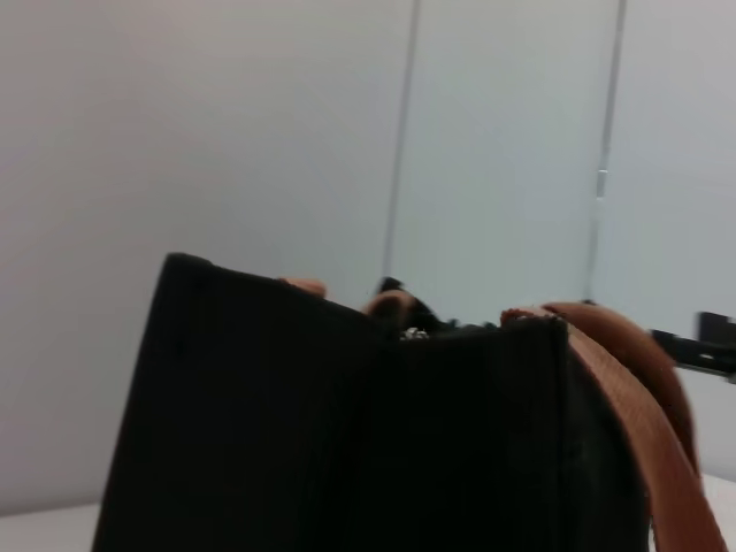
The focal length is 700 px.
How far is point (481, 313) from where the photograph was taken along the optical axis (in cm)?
84.2

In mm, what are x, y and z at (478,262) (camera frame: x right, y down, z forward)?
(140, -19, 825)

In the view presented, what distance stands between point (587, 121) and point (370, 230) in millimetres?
404

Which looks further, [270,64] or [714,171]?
[714,171]

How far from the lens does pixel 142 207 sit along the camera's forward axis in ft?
1.769

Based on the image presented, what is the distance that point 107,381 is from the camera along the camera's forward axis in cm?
53.9

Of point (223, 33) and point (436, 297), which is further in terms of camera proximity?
point (436, 297)

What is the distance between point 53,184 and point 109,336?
11.9cm

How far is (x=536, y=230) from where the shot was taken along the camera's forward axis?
35.09 inches

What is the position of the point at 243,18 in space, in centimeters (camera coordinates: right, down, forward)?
(-9.5, -21.1, 57.1)

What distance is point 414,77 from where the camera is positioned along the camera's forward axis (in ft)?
2.326

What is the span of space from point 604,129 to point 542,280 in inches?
9.18

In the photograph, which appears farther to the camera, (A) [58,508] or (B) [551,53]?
(B) [551,53]

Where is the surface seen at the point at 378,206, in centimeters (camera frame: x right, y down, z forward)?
(1.9, -7.3, 70.2)

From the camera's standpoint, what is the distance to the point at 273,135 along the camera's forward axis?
0.607m

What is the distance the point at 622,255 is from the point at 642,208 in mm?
68

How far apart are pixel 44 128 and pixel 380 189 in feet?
1.047

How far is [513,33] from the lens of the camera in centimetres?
80.2

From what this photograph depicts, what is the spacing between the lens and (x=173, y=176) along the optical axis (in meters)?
0.552

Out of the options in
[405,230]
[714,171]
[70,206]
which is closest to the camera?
[70,206]

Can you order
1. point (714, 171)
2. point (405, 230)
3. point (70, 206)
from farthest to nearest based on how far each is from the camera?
point (714, 171)
point (405, 230)
point (70, 206)

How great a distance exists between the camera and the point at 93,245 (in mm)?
519

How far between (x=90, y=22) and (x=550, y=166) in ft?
1.917
